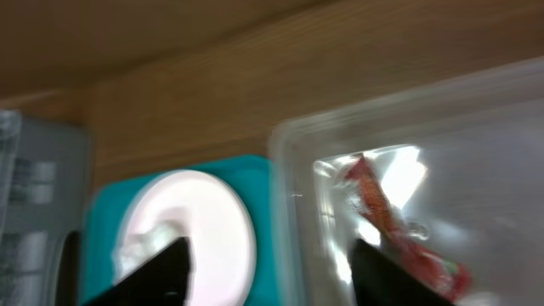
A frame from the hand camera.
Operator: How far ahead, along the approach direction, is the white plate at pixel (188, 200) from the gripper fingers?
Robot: about 0.196m
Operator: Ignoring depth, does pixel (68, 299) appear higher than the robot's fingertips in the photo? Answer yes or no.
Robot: no
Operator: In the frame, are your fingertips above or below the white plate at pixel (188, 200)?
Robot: below
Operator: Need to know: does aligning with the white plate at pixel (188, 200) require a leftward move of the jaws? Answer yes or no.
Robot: yes
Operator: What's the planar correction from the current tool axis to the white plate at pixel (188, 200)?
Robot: left: 0.096m; down: 0.113m
